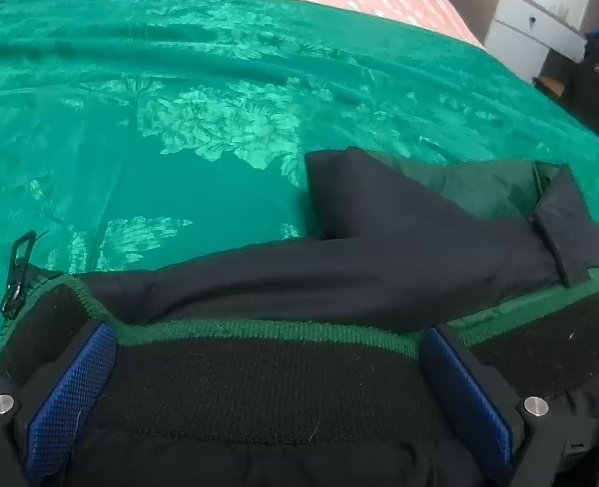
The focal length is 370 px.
further back: pixel 481,382 or pixel 480,245: Pixel 480,245.
pixel 235,16 or pixel 90,167 farther away: Pixel 235,16.
pixel 553,90 depth from viewpoint: 139.0 cm.
